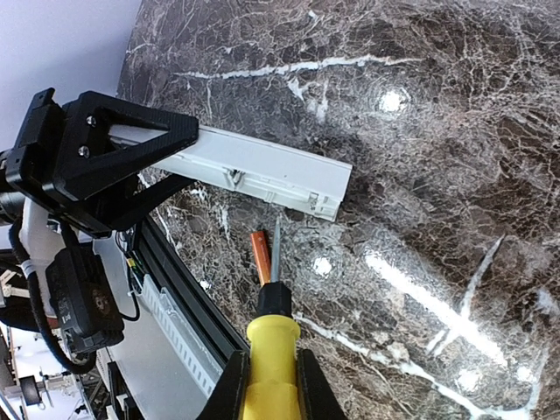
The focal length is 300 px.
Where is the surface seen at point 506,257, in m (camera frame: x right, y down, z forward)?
(0.107, 0.021, 0.107)

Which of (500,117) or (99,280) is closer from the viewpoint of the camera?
(500,117)

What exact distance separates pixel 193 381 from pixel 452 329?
1.004 ft

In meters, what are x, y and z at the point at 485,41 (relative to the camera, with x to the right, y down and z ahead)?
(0.103, -0.082, 0.103)

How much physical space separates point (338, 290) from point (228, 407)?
0.125 metres

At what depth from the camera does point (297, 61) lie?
18.8 cm

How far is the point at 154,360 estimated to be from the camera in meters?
0.407

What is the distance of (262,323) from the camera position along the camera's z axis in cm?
9.7

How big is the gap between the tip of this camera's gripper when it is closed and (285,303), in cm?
2.3

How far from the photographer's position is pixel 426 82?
129 mm

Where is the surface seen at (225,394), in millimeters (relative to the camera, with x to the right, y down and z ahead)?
(-12, 47, 66)

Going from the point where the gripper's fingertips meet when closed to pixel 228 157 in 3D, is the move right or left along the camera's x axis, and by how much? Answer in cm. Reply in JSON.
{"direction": "left", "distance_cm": 2.2}

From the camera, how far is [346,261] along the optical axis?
170 millimetres

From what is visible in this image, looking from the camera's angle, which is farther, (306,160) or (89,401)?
(89,401)

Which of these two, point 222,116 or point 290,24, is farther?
point 222,116

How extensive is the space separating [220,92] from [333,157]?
5.30 inches

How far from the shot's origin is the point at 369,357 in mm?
160

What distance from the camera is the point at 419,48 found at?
129mm

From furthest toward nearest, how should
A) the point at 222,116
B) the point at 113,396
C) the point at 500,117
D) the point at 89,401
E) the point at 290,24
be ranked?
the point at 89,401, the point at 113,396, the point at 222,116, the point at 290,24, the point at 500,117

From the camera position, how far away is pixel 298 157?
0.147 meters

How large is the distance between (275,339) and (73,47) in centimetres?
61.4

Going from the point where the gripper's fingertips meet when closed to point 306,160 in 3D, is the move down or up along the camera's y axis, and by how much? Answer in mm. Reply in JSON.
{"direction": "up", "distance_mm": 77}

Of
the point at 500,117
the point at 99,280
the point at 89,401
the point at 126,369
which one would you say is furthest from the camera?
the point at 89,401

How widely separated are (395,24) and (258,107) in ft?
0.382

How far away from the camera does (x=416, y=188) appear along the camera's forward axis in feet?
0.456

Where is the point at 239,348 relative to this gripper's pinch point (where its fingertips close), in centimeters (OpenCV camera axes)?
(-3.0, 7.2, 15.7)
